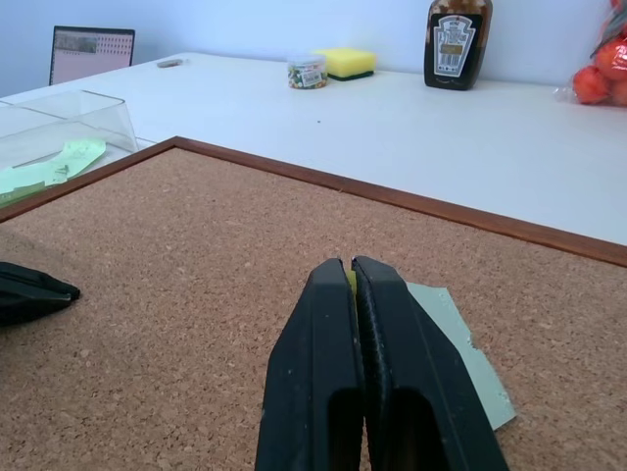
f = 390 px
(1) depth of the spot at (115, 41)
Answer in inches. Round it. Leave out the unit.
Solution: 34
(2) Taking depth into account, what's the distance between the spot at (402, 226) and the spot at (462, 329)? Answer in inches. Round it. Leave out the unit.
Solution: 3
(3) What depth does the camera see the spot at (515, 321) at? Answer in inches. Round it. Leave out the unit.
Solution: 6
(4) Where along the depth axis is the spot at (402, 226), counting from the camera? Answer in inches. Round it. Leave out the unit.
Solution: 9
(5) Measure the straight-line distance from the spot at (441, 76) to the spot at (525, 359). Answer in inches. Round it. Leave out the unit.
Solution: 18
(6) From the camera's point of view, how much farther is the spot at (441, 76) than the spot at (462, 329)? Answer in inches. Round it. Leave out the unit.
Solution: 14
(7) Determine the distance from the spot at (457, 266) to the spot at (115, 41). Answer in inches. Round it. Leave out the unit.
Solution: 37
